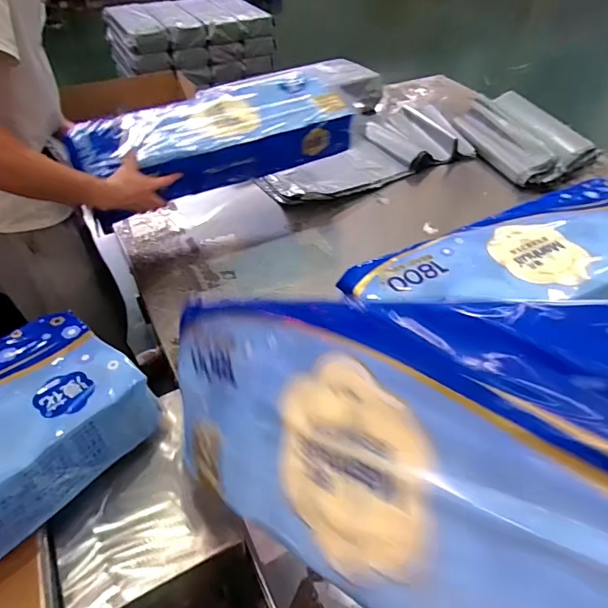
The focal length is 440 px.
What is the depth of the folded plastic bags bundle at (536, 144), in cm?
123.8
